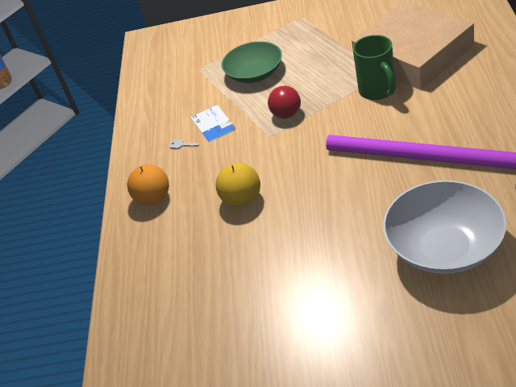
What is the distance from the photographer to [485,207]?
1059mm

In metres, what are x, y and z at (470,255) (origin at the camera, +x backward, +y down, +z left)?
(-1.042, 0.083, -0.287)

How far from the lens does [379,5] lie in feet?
5.009

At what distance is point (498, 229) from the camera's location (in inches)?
40.41

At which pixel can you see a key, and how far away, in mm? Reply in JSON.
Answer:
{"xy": [180, 143], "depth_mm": 1338}

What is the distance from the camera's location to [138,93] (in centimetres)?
147.6

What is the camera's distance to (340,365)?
3.172 ft

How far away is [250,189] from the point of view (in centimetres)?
116.4

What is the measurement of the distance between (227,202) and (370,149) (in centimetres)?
24.0

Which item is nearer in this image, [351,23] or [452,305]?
[452,305]

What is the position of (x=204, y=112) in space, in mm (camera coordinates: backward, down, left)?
(-1392, -146, 97)

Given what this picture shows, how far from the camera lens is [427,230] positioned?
1088mm

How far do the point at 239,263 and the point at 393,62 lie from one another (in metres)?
0.465

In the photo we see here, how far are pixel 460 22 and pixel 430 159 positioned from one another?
12.35 inches

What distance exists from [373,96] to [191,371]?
0.579m

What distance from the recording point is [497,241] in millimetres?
1011

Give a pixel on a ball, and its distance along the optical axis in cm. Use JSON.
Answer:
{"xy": [284, 101], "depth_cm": 129.2}

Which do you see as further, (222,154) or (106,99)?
(106,99)
